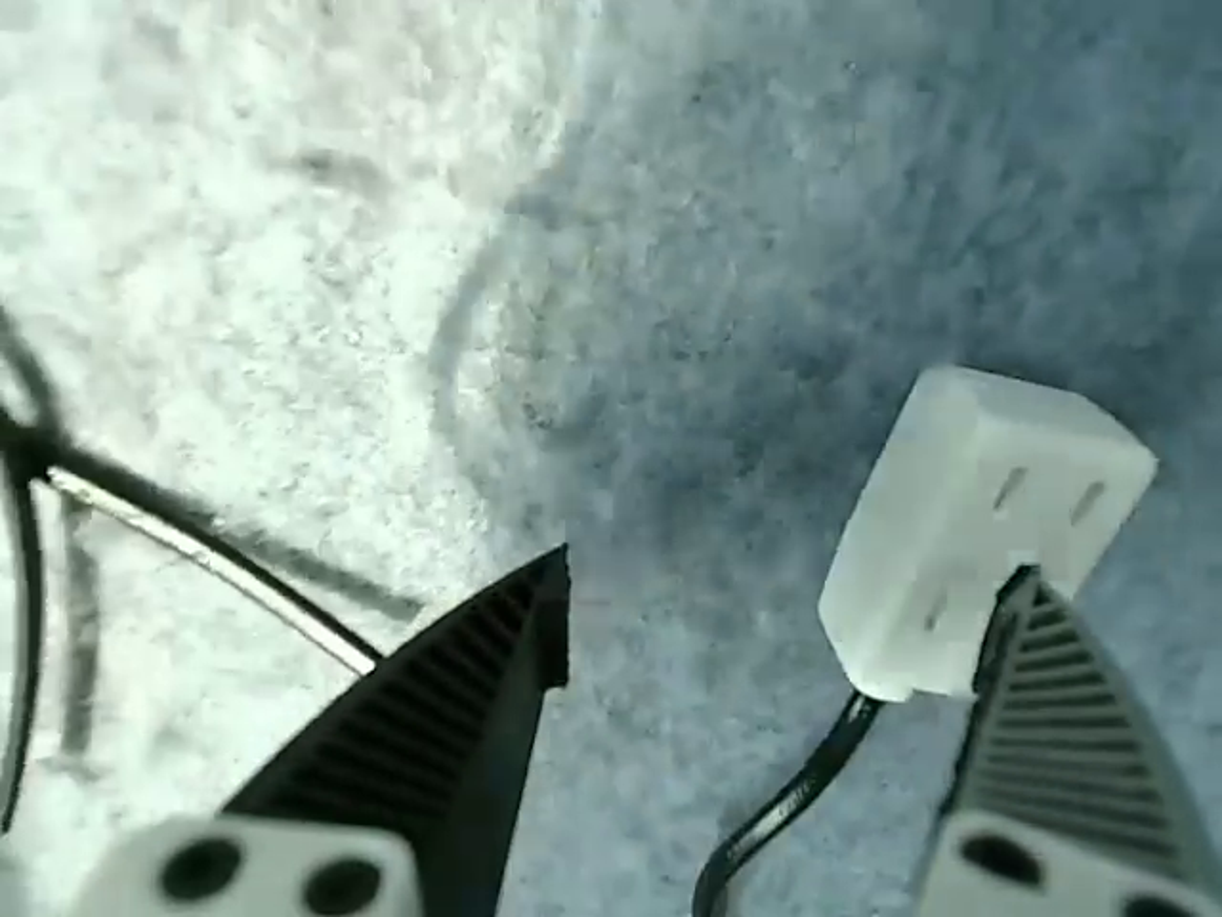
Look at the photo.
The white outlet block @ 999,476 has a depth from the camera of 11.5 centimeters.
The length of the white outlet block @ 999,476 is about 5.2 centimeters.
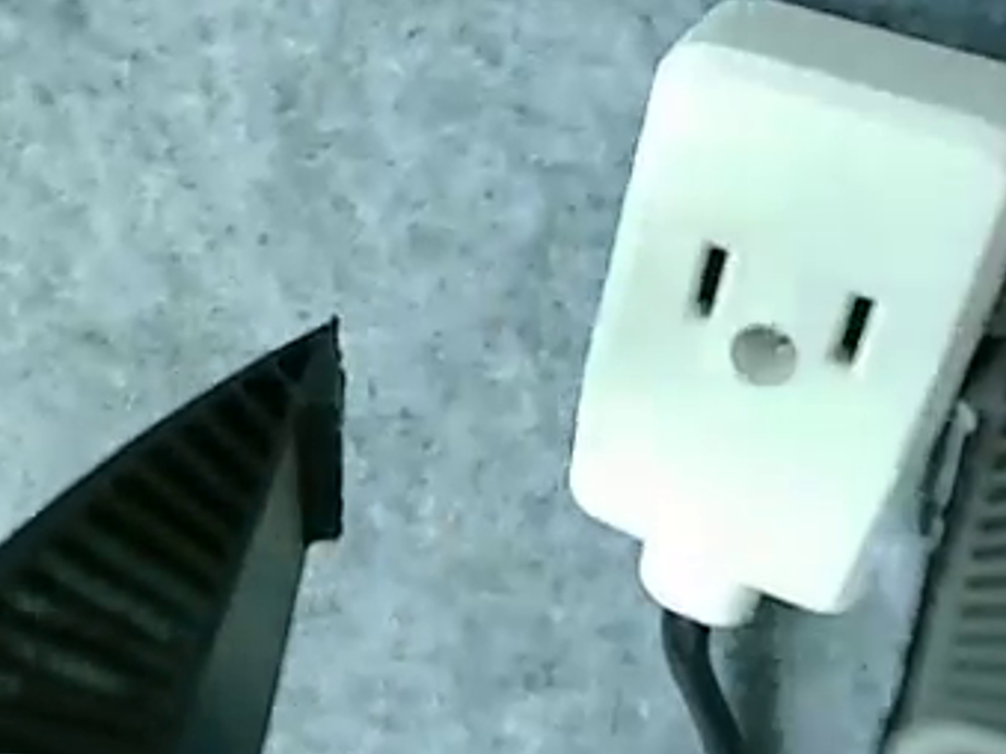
The white boxy plastic outlet socket @ 835,182 has a depth from the camera of 10.5 centimeters.
